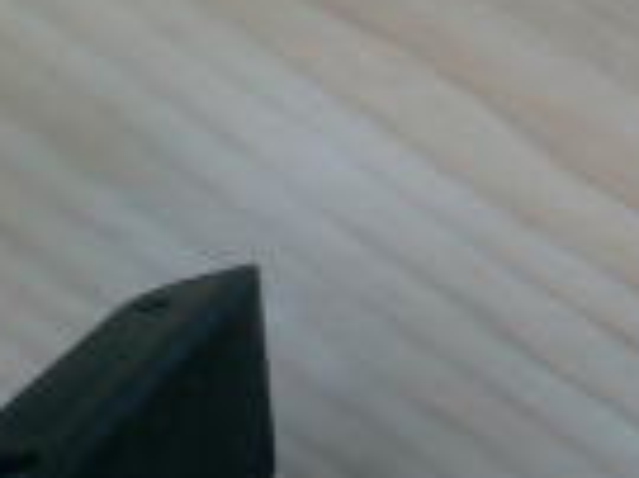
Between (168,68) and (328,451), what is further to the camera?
(168,68)

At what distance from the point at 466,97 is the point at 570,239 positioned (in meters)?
0.026

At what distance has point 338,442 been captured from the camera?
0.392ft

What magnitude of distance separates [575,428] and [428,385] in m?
0.019

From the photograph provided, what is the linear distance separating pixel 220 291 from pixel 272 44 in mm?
65

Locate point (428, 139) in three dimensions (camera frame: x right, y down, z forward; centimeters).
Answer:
(1.5, -1.4, 14.2)

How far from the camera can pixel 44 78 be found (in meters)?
0.139

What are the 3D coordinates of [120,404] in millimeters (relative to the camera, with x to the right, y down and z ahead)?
(-13, 11, 73)

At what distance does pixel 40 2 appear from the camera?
0.145 m

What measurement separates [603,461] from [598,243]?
31 millimetres

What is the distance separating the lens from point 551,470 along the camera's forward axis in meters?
0.120

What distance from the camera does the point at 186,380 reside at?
8.0 centimetres

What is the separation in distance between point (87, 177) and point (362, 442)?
0.151 feet

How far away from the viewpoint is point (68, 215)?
130 millimetres

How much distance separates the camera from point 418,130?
0.142 meters

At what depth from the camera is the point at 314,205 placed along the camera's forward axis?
0.135m

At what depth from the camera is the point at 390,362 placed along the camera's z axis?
0.410 ft

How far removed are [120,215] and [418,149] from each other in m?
0.039

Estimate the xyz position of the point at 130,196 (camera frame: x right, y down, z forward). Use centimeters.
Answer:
(-2.2, -0.5, 13.2)
